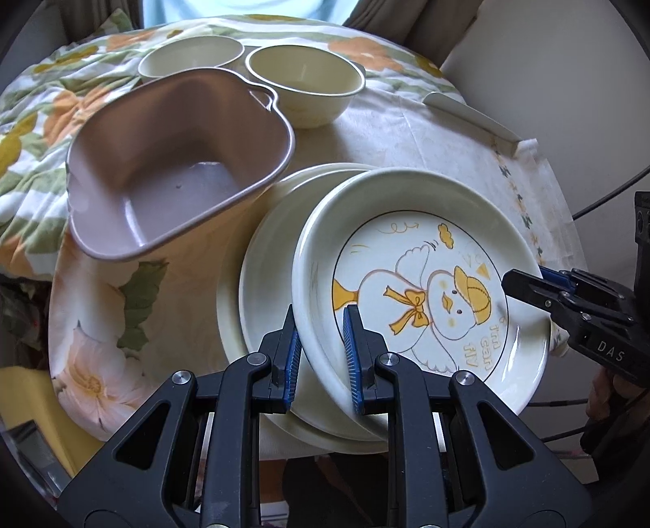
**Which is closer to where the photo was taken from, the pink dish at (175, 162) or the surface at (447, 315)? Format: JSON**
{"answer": "surface at (447, 315)"}

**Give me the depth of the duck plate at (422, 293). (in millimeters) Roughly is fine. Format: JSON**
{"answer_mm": 147}

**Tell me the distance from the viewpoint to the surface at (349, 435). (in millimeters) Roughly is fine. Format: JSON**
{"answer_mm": 113}

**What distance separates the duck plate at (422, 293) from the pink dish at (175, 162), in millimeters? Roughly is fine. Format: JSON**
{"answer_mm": 223}

